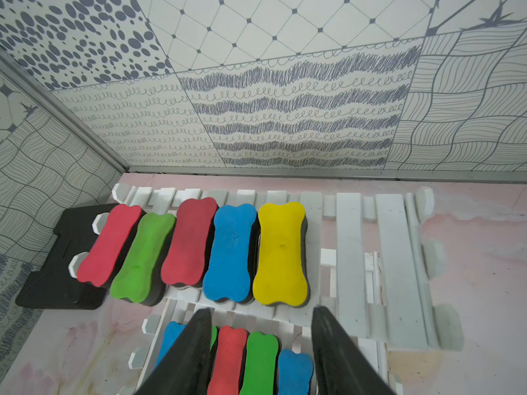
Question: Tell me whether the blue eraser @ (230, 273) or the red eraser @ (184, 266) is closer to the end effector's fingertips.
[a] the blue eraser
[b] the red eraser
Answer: a

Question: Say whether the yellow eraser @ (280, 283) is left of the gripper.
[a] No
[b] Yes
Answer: a

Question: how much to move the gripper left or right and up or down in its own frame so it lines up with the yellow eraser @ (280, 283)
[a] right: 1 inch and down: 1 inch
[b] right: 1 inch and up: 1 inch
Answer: a

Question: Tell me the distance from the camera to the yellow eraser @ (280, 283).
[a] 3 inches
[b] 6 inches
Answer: b

